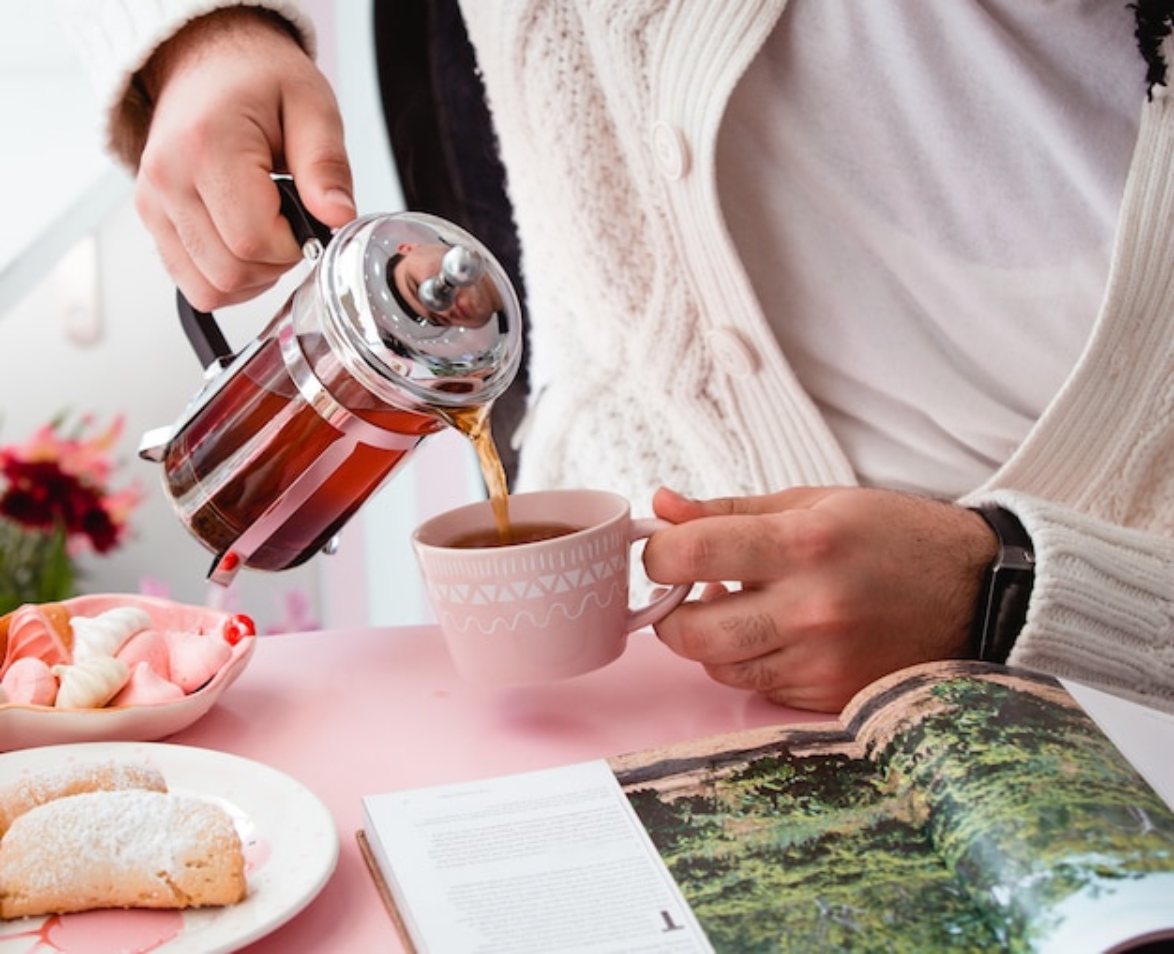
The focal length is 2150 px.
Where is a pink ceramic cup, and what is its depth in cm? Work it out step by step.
Position in the image: (539, 587)
Opposite edges: (428, 598), (687, 585)
Size in pixels = √((687 - 428)² + (598 - 585)²) = 259 px
True size ≈ 9.9 cm
Distance = focal length × true size / size in pixels = 2150 × 9.9 / 259 = 82.2 cm
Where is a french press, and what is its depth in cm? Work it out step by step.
Position in the image: (334, 383)
Opposite edges: (188, 529), (477, 240)
Size in pixels = √((477 - 188)² + (529 - 240)²) = 409 px
True size ≈ 15.6 cm
Distance = focal length × true size / size in pixels = 2150 × 15.6 / 409 = 82.0 cm
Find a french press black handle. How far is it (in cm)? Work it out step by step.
Position in the image: (207, 321)
Opposite edges: (194, 349), (304, 207)
Size in pixels = √((304 - 194)² + (349 - 207)²) = 180 px
True size ≈ 7.6 cm
Distance = focal length × true size / size in pixels = 2150 × 7.6 / 180 = 90.8 cm
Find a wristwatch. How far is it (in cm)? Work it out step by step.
Position in the image: (1004, 587)
Opposite edges: (994, 660), (1011, 514)
Size in pixels = √((1011 - 994)² + (660 - 514)²) = 147 px
True size ≈ 6.0 cm
Distance = focal length × true size / size in pixels = 2150 × 6.0 / 147 = 87.8 cm
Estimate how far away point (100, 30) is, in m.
0.970
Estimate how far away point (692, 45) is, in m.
0.986
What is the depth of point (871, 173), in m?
1.018
